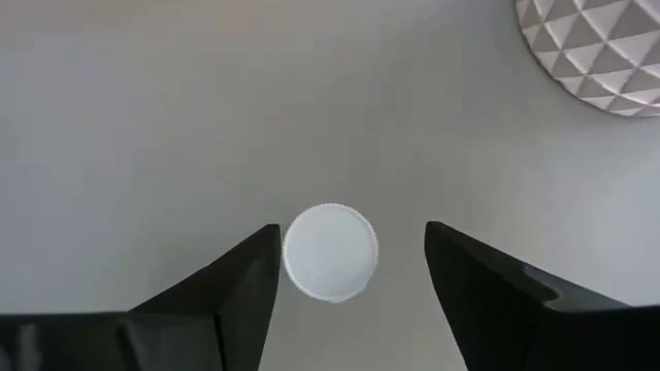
How far off is the white cap @ (330, 253) from whoever took this picture? Round it. 3 inches
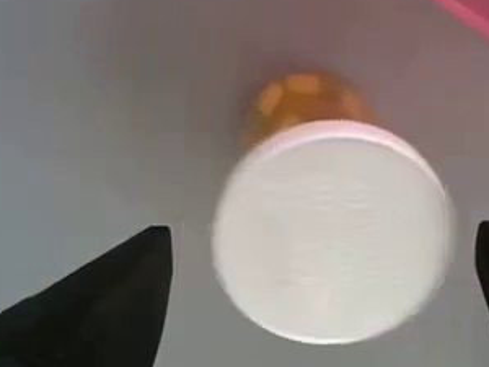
How far off is the white round cap @ (333, 229) from whoever took this picture? Round it. 4 inches
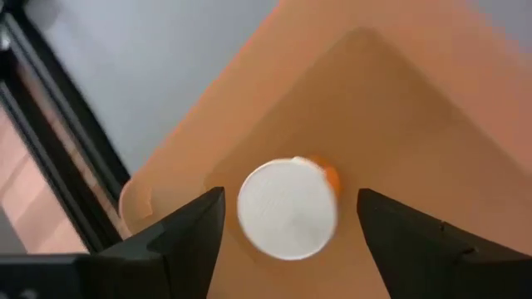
How far off is the orange medicine bottle @ (289, 207) from whoever took this picture? Round it. 5 inches
